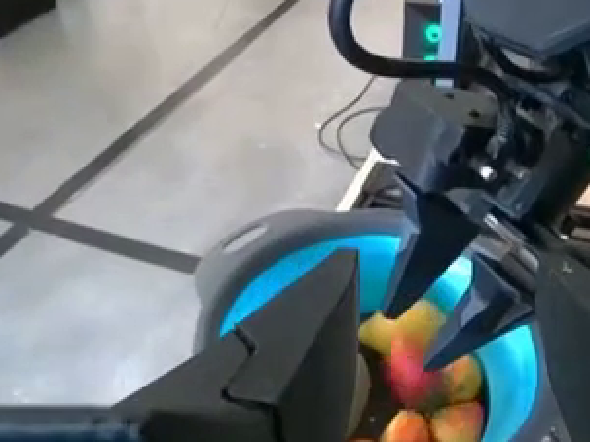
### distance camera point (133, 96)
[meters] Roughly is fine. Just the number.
2.8

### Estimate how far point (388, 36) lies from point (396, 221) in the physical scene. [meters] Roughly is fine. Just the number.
2.8

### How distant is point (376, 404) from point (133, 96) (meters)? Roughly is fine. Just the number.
2.6

